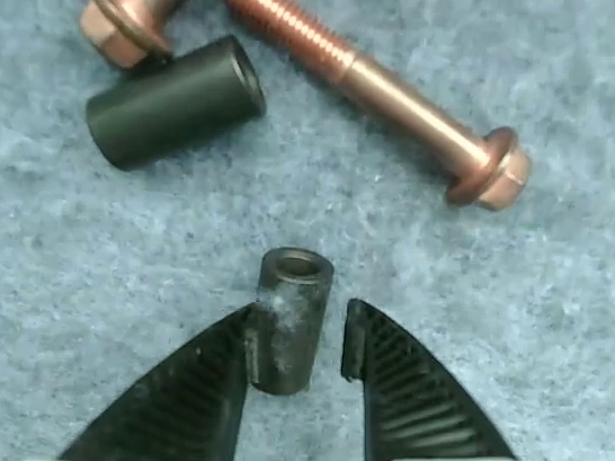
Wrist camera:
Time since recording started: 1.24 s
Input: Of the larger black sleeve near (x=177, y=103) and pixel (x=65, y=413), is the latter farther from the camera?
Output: Yes
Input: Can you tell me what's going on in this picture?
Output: Two dark gripper fingers are on either side of a small dark metal sleeve on a mottled blue-grey surface, with a larger dark sleeve and copper-coloured bolts nearby.
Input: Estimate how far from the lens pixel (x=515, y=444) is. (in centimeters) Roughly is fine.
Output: 15 cm
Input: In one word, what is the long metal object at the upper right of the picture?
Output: Bolt
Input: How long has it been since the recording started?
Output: It has been 1.24 seconds since the recording started.
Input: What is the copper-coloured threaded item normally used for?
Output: It is normally used to fasten parts together.
